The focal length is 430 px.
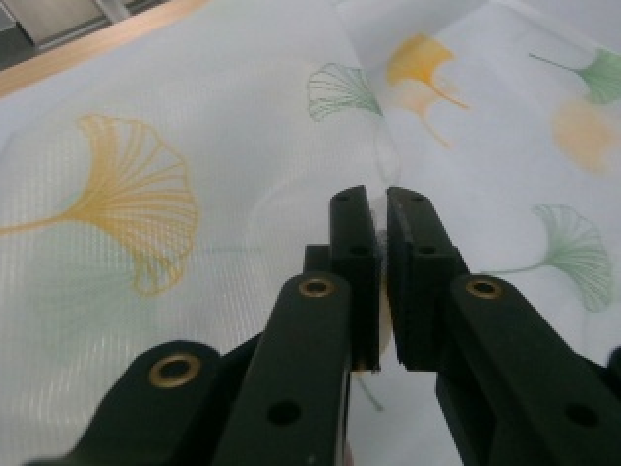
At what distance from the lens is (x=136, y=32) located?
31.5 centimetres

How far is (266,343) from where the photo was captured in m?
0.064

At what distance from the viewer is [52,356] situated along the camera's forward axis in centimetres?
17.4

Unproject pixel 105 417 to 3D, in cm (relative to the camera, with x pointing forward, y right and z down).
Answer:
(5.6, -2.6, 2.3)

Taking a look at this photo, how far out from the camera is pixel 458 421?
0.073m

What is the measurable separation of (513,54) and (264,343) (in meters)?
0.273

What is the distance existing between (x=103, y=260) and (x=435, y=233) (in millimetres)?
157

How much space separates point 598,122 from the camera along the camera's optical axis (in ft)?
0.735

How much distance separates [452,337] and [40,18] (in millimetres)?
1801

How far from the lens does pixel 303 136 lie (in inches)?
8.59

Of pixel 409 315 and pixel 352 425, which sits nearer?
pixel 409 315

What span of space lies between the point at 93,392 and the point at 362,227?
0.133 m

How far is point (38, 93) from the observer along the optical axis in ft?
0.952

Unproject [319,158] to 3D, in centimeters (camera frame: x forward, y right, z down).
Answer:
(21.0, 0.5, -3.7)

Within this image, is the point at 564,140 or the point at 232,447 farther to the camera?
the point at 564,140

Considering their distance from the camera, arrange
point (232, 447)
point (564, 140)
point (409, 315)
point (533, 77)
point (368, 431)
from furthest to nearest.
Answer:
point (533, 77)
point (564, 140)
point (368, 431)
point (409, 315)
point (232, 447)

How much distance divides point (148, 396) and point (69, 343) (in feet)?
0.457

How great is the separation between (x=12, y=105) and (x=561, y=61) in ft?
1.138

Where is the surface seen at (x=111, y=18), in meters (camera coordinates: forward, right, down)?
(1.538, -0.686, -0.744)

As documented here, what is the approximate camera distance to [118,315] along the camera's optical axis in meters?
0.181

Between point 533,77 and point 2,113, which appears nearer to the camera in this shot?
point 533,77

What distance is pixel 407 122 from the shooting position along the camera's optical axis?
24.1 centimetres

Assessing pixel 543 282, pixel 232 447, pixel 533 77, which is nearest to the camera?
pixel 232 447
